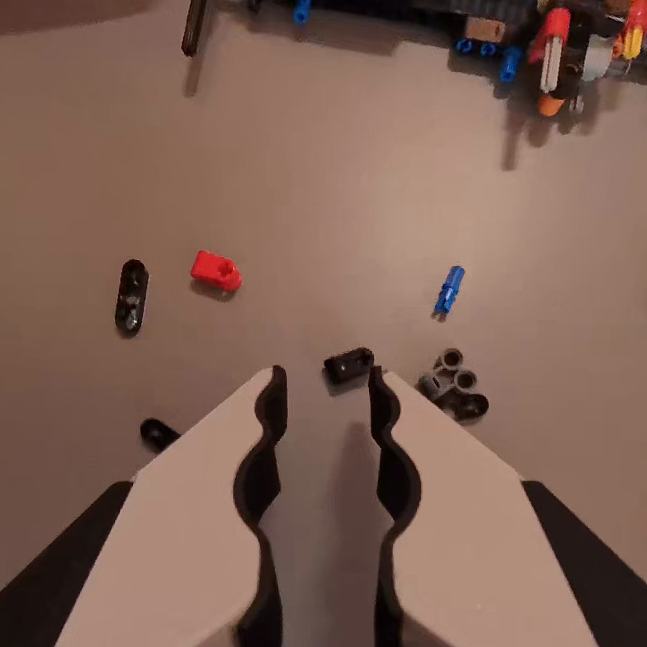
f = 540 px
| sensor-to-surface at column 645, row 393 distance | 17cm |
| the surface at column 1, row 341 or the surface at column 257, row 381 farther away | the surface at column 1, row 341 |
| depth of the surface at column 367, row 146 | 20cm |
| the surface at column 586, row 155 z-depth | 20cm |
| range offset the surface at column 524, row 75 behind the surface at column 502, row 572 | 14cm |
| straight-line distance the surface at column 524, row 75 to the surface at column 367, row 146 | 6cm |
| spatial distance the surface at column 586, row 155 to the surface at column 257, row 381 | 15cm |
